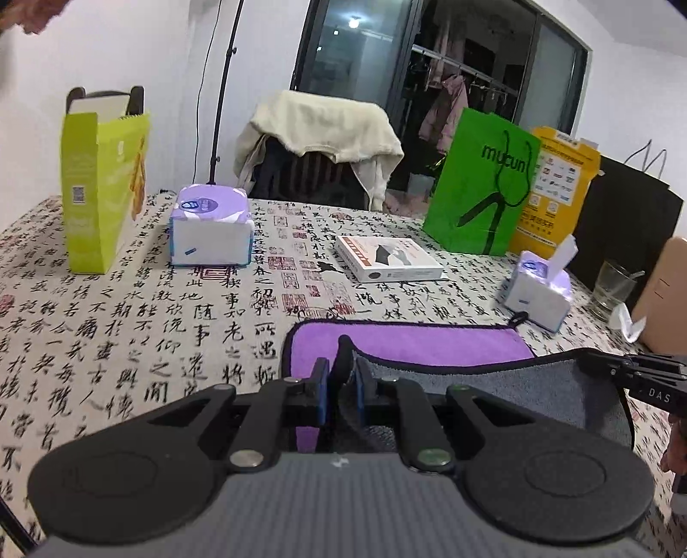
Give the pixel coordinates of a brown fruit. I can't answer that: there isn't a brown fruit in the photo.
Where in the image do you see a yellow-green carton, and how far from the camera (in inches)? x=103, y=189, 10.1 inches
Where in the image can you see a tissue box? x=209, y=227
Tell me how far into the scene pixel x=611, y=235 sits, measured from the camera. 21.4 inches.
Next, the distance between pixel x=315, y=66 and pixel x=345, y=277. 69.3 inches.
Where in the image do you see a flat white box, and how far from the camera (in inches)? x=386, y=257, 16.8 inches
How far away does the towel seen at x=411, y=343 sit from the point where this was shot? 12.1 inches.
